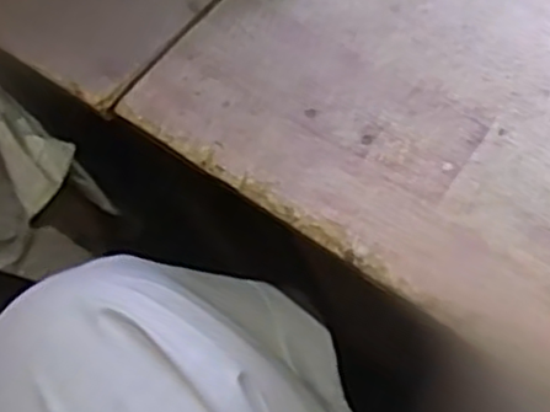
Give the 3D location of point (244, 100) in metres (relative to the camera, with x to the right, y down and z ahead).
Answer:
(-0.016, -0.063, 0.474)

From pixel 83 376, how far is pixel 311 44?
0.215 m

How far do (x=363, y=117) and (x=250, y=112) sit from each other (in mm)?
66

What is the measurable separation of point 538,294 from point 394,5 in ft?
0.671

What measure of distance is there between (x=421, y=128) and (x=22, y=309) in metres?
0.228

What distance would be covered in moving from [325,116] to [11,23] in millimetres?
201

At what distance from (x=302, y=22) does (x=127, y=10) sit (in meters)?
0.106

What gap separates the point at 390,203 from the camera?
43.1 cm

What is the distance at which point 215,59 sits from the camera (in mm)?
489

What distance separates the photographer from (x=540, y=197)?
41.6 cm

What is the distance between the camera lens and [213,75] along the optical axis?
48.4 centimetres

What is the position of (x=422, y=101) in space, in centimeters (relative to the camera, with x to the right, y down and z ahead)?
(8.6, -6.1, 45.2)

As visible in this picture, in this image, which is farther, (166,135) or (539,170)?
(166,135)

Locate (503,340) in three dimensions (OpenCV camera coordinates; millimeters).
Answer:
(115, 69, 389)

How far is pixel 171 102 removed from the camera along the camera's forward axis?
0.479 meters

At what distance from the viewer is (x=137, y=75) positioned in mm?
492

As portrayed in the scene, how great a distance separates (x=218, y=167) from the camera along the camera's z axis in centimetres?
46.1

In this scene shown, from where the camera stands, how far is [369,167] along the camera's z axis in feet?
1.447

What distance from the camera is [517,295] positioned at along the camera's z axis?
1.300ft
